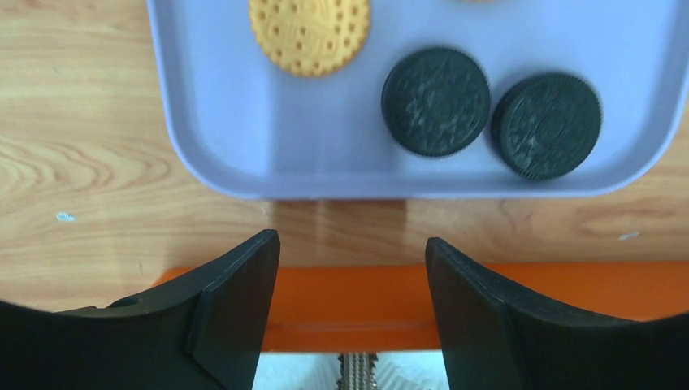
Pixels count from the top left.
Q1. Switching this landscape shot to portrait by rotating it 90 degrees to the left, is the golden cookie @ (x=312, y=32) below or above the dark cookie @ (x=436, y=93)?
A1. Below

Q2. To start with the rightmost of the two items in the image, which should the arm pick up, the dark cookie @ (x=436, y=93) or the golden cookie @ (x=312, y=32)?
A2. The dark cookie

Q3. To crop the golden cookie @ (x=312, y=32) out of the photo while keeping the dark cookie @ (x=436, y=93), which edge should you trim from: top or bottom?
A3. Top

